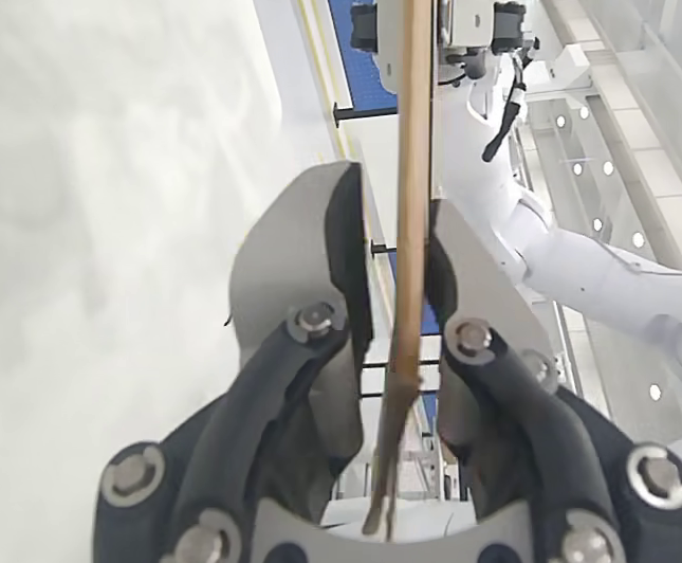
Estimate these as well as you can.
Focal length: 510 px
How much distance separates the camera from the spot at pixel x=178, y=339? -> 392 mm.
Relative to the camera, is the spot at pixel x=116, y=388 nearer than the spot at pixel x=37, y=24? -> No.
Estimate the camera's range to the spot at pixel x=381, y=108. -> Close to 3365 mm.
How far from the camera would you say the spot at pixel x=99, y=428 is? -> 303 mm from the camera.
How far off is the spot at pixel x=37, y=24 from the spot at pixel x=178, y=339? -> Estimated: 223 mm.
